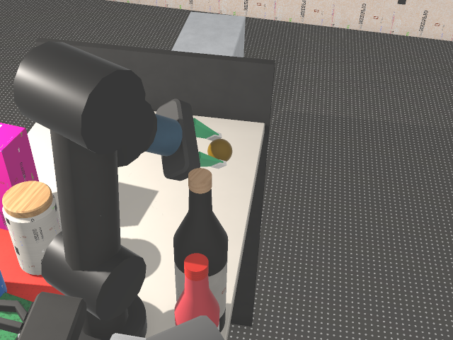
I need to know: is the ball at 220,149 over 70 in from the camera? True or false?
false
I need to know: is the jar at 31,222 over 10 in from the camera? True or false?
true
I need to know: is the bottle at 196,292 over 20 in from the camera? True or false?
true
I need to know: is point 6,307 over 40 in from the camera? True or false?
false
I need to know: is point 88,127 over 60 in from the camera? True or false?
false
I need to know: is point 48,32 over 280 in from the camera? True or false?
false
What's the distance to point 404,309 from the camera position?
74.8 in
